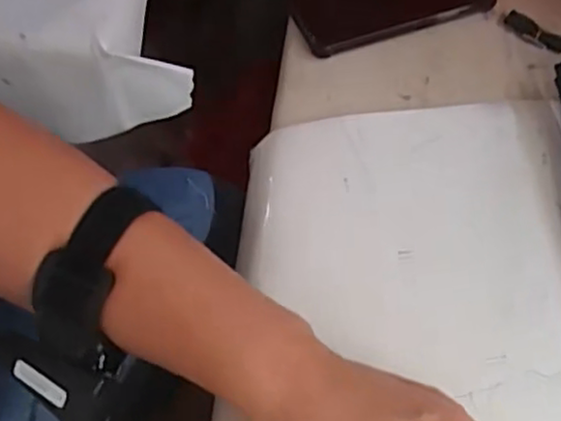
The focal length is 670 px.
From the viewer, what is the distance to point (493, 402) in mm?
378

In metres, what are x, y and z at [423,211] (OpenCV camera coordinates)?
(0.100, 0.001, 0.461)

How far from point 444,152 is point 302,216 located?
123 mm

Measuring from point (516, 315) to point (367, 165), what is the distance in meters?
0.150

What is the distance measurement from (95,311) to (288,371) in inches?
4.00

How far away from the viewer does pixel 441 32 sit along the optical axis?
595mm

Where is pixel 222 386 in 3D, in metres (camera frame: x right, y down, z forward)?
(-0.027, 0.085, 0.320)

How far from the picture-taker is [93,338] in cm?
34.0

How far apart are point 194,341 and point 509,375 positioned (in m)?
0.195

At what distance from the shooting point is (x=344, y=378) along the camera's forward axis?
30.7cm

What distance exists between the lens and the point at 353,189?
0.474 m

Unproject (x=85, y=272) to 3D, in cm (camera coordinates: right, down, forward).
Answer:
(-9.2, 3.1, 32.9)

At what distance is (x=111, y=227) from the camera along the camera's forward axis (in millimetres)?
342

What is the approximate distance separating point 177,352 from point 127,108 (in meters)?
0.284

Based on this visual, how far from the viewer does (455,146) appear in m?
0.498

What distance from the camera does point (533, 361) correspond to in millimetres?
393

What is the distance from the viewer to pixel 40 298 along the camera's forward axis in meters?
0.344
